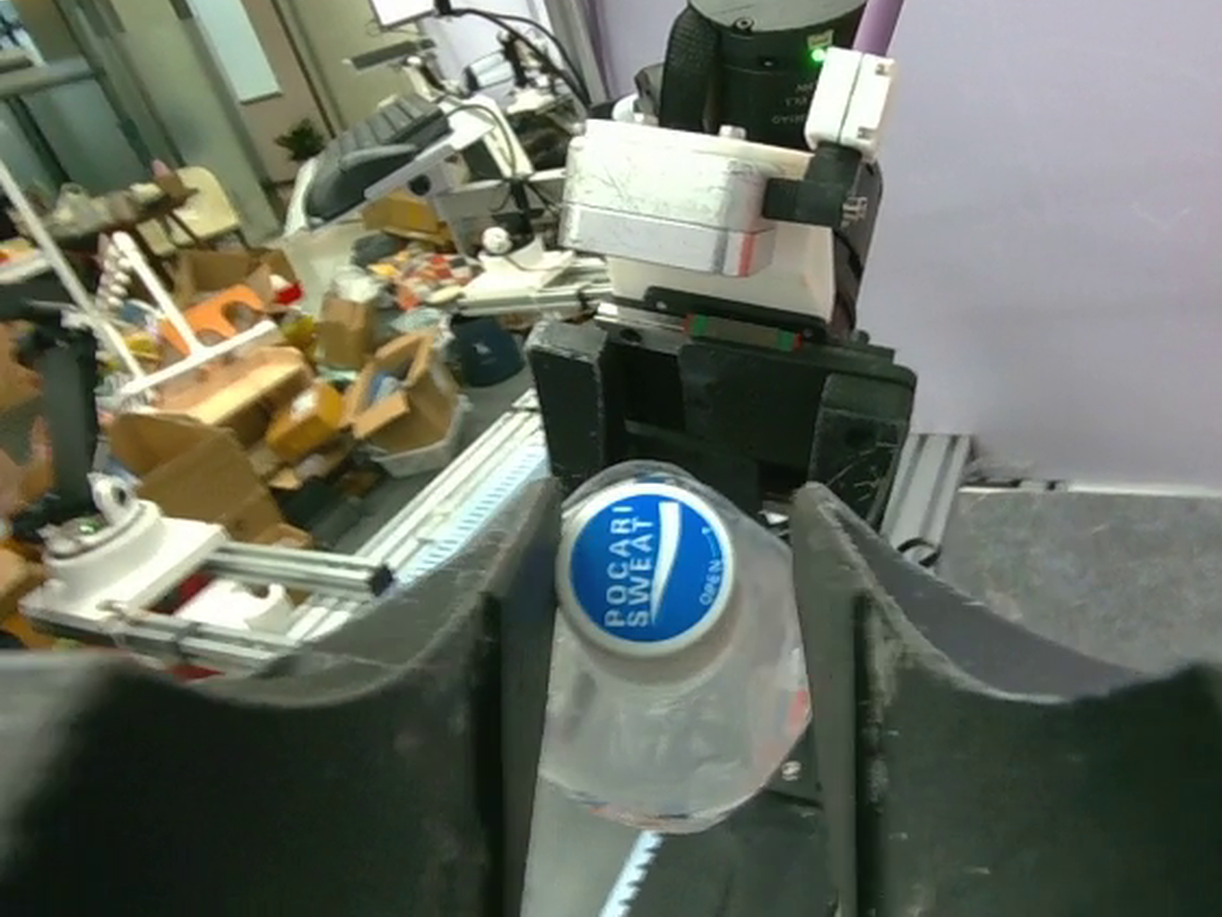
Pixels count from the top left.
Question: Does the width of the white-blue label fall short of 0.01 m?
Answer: no

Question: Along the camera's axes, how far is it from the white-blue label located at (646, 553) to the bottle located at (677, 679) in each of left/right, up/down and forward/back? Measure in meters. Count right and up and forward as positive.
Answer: 0.005, -0.020, 0.003

